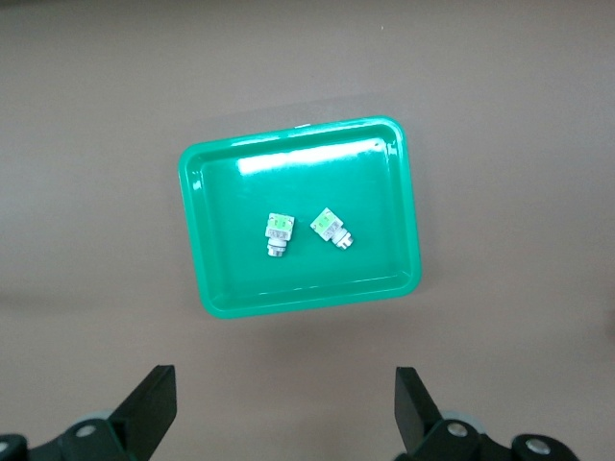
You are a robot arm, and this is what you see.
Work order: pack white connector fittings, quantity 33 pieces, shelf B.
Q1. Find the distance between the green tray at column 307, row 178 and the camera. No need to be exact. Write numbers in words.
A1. Fifty-seven centimetres

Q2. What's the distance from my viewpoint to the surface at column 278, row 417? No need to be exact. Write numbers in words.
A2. Sixty-two centimetres

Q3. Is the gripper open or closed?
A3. open

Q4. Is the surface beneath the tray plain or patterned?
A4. plain

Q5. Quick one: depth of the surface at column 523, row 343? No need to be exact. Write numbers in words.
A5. Fifty-nine centimetres

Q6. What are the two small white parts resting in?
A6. a green tray

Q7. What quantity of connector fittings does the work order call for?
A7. 33 pieces

